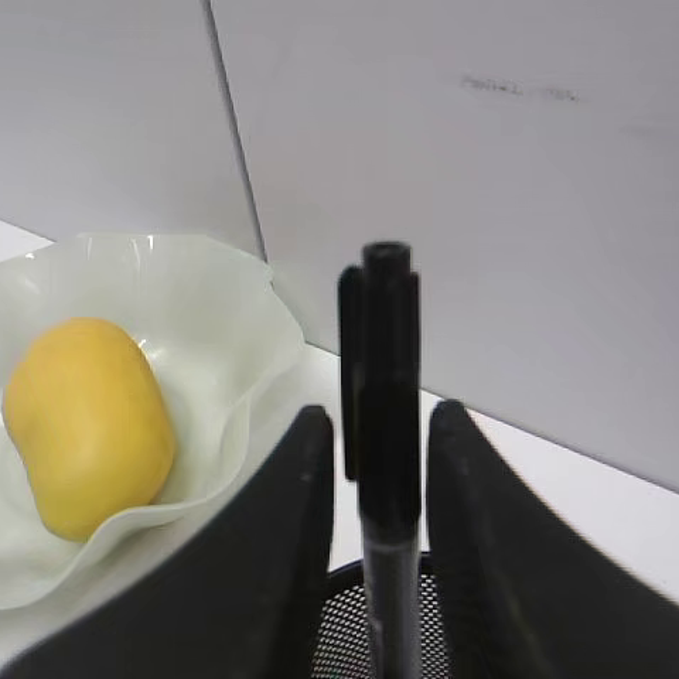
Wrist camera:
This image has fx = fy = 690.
In my own camera frame, to point at the holder near column 348, row 623 I have to go down.
In the pointing direction, the distance still to close between the jaws and the holder near column 348, row 623 is 2.0 inches.
Measured sideways from the fingers, the position of the holder near column 348, row 623 is 0.4 inches left.
